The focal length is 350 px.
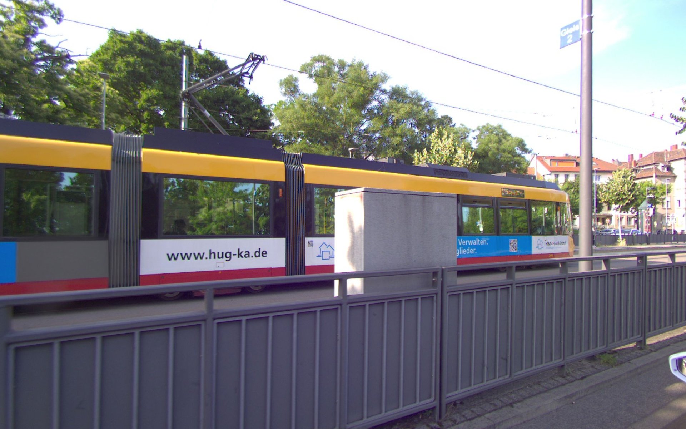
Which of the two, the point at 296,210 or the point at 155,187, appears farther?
the point at 296,210

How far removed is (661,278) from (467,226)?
24.5ft

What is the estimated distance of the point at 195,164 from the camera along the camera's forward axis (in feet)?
24.0

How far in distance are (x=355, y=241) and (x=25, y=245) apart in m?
6.66

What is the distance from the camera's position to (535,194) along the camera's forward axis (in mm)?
13140

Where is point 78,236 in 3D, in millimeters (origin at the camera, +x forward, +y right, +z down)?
(6278, -4763, 329)

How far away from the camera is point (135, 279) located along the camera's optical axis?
661 cm

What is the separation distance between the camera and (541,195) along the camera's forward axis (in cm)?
1329

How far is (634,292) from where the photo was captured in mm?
3627

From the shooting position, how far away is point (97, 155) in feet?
21.4

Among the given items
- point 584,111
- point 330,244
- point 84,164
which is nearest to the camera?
point 330,244

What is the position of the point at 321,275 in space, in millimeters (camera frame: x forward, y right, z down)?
(8557, -597, 1355)

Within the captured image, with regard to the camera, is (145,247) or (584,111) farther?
(145,247)

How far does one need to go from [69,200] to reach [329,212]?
636 cm

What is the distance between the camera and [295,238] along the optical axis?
839 cm

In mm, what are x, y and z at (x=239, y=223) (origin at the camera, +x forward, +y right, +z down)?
(7775, -2345, 129)

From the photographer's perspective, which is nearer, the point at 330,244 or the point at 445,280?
the point at 330,244

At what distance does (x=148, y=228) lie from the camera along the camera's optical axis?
684 centimetres

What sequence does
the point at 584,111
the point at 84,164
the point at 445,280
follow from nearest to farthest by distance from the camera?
the point at 584,111 → the point at 84,164 → the point at 445,280

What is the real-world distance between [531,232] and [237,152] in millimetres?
10631

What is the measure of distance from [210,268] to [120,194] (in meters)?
2.16

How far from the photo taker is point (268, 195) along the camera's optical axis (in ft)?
26.1

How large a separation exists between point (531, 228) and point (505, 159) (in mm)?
20200
